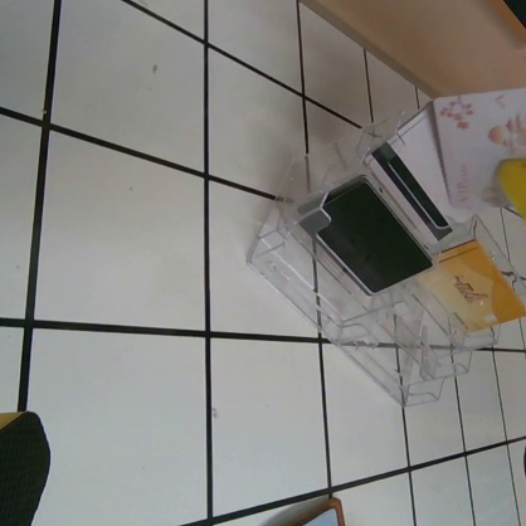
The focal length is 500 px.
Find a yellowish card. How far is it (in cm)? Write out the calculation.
Position in the image: (467, 283)
Edge pixels: (448, 309), (500, 272)
Size in pixels = √((500 − 448)² + (309 − 272)²) = 64 px
True size ≈ 4.8 cm
Depth = focal length × true size ÷ size in pixels = 500 × 4.8 ÷ 64 = 37.5 cm
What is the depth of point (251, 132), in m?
0.355
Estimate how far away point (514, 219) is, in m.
0.711
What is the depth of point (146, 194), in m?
0.281
